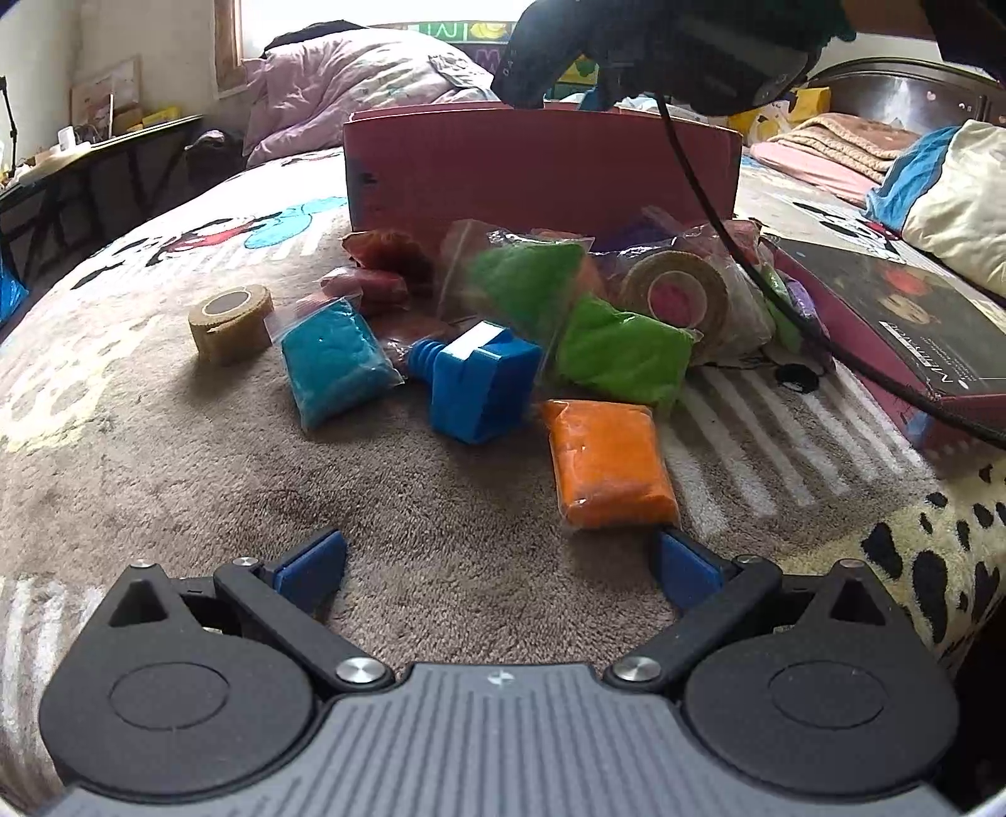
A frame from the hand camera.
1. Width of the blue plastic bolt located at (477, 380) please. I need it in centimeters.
Approx. 4.3 cm
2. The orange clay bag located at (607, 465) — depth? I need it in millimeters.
Approx. 144 mm
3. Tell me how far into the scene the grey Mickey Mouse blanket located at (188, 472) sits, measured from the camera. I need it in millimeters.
Approx. 154 mm
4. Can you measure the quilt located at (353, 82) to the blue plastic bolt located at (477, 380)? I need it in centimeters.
Approx. 124.8 cm
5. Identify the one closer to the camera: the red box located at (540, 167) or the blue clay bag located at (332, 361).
The blue clay bag
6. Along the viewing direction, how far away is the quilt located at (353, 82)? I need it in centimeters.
Approx. 96.5 cm
